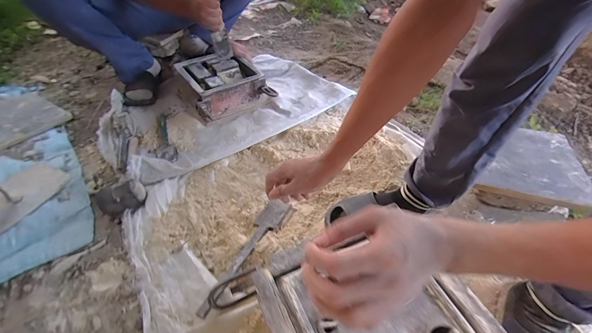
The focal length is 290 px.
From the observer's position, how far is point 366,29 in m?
2.200

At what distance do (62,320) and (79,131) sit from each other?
0.599 metres

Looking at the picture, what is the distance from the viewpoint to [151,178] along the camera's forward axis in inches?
30.20

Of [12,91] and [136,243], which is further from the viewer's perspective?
[12,91]

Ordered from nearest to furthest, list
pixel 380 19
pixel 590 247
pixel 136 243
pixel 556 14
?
pixel 590 247 < pixel 556 14 < pixel 136 243 < pixel 380 19

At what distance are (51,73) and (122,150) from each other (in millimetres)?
590

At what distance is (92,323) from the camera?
532 millimetres

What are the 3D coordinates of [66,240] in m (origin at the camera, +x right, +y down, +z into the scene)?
(-0.511, 0.165, 0.640)

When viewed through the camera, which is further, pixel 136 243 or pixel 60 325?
pixel 136 243

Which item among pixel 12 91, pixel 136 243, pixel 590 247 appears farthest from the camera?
pixel 12 91

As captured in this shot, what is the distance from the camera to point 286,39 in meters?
1.505

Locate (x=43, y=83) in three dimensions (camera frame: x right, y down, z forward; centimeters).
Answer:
(-93.6, -30.6, 106.4)

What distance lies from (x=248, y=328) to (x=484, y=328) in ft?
1.211

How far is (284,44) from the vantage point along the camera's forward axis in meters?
1.486

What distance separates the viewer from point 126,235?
648 mm

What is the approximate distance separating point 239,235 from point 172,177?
275mm

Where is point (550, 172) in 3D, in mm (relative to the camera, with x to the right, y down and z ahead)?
(536, 13, 604)

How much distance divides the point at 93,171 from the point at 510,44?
95.2 cm

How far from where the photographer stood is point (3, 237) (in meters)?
0.636

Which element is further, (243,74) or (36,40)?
(36,40)

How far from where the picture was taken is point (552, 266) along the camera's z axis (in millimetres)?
219

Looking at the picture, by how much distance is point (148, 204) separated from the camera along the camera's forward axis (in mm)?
711

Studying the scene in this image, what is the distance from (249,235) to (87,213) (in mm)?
410
